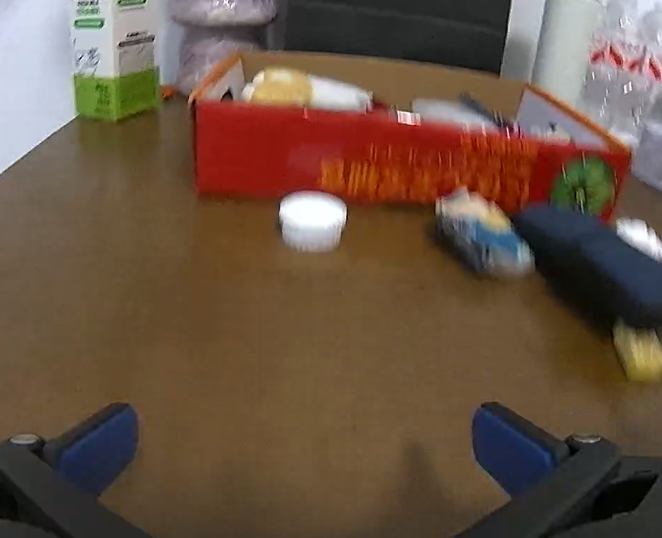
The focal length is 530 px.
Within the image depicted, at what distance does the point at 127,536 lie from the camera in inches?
2.43

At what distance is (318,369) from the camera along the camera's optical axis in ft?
0.742

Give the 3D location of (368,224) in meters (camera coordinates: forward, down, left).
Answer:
(0.347, -0.030, -0.025)

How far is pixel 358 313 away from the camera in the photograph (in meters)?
0.264

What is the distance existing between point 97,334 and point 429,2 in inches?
19.48

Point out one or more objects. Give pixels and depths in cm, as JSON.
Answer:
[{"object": "white round lid", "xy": [313, 222], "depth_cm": 30.9}, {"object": "milk carton", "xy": [115, 18], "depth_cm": 44.6}, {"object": "brown wooden desk", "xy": [242, 342], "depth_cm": 23.7}]

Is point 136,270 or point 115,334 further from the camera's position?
point 136,270

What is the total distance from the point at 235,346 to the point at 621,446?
18.1 cm

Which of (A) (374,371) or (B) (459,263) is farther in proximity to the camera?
(B) (459,263)

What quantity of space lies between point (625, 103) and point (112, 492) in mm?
755

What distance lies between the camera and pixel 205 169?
1.130ft

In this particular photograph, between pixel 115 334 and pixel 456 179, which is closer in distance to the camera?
pixel 115 334

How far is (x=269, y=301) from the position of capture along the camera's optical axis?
265 mm

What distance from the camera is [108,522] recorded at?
0.064m

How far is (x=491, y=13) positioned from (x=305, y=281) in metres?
0.428

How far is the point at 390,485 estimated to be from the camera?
177 millimetres

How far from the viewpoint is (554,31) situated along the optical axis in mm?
511

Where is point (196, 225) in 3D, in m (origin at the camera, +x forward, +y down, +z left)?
(0.325, -0.028, 0.085)
